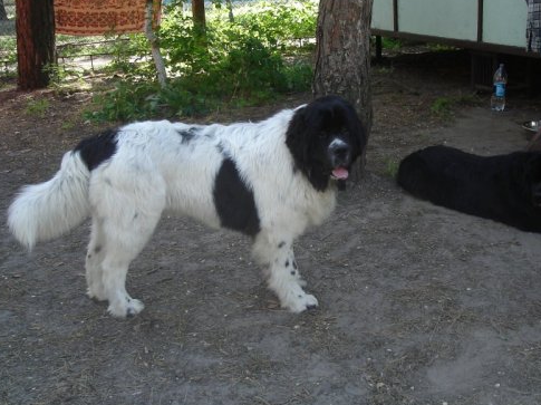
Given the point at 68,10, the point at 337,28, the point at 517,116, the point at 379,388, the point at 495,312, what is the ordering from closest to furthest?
the point at 379,388
the point at 495,312
the point at 337,28
the point at 517,116
the point at 68,10

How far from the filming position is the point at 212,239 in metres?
5.33

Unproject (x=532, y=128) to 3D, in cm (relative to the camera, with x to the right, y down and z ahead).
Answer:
(281, -79, 713)

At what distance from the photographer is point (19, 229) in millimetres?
3813

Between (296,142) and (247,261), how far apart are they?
1.39 m

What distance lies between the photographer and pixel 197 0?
35.9ft

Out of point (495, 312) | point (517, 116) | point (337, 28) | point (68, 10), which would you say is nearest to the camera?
point (495, 312)

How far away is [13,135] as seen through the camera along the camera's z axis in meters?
8.38

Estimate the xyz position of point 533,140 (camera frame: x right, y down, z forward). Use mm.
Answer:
(2646, -628, 6679)

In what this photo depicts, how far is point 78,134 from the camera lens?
26.7ft

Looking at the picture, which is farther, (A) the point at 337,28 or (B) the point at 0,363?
(A) the point at 337,28

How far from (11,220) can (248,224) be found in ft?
4.48

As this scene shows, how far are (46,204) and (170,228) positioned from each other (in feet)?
5.97

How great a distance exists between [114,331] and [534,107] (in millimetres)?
6425

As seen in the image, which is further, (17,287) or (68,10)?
(68,10)

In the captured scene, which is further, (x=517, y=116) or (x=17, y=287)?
(x=517, y=116)

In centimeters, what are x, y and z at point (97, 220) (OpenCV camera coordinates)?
(-104, 11, 404)

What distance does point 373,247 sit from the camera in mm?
5026

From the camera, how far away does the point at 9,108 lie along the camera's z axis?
31.2 ft

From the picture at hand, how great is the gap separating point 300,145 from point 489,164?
234 cm

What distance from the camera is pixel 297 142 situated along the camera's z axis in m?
3.83

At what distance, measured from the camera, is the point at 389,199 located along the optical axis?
19.3 feet

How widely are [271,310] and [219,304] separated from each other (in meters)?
0.37
